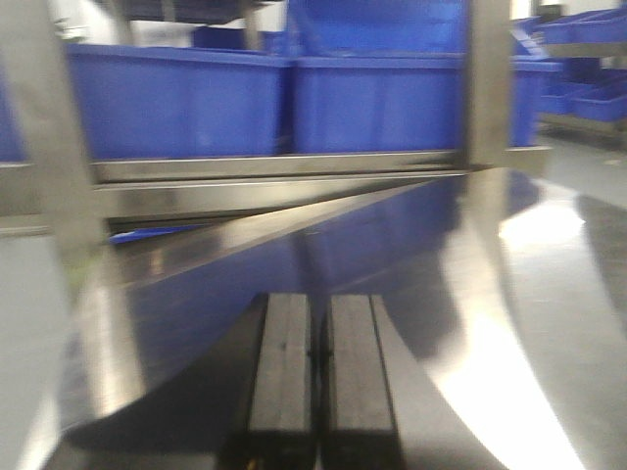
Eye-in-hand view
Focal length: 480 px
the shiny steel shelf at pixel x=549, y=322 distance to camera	15.2 inches
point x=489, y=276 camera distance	18.3 inches
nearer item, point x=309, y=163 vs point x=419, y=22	point x=309, y=163
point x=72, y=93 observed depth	22.7 inches
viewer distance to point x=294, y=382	3.2 inches
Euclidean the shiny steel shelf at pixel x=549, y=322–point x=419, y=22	31.7 inches
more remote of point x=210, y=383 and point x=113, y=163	point x=113, y=163
